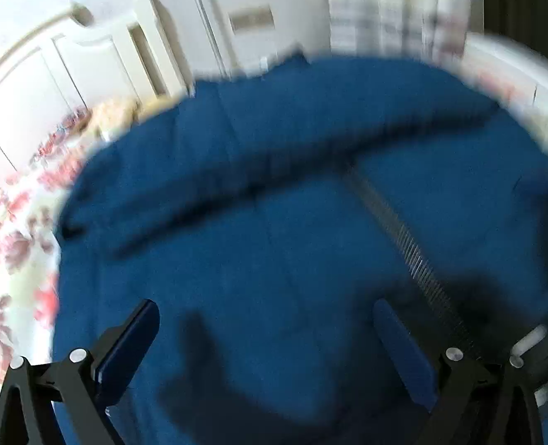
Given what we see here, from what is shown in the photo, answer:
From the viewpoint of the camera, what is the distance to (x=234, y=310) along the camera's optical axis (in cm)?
12.9

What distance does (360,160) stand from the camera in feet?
0.572

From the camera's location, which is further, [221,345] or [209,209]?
[209,209]

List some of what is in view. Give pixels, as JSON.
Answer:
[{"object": "floral bedspread", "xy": [4, 287]}]

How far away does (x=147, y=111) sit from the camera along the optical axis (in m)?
0.826

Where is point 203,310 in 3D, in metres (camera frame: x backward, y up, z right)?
(-0.131, -0.048, -0.039)

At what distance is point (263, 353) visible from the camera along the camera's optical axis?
0.111 metres

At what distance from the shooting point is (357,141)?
0.558ft

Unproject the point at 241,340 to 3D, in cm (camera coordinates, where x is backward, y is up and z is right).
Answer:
(-11.8, -5.9, -1.6)

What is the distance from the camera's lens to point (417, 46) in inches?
20.62

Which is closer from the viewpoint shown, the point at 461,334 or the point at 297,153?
the point at 461,334

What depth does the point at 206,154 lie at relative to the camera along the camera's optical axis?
16.0cm

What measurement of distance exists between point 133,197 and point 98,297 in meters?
0.079

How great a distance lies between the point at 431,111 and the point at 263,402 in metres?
0.235

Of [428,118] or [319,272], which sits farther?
[428,118]

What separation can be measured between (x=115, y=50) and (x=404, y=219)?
3.702 ft

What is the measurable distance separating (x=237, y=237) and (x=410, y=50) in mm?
774

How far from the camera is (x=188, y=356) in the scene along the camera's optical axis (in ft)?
0.378
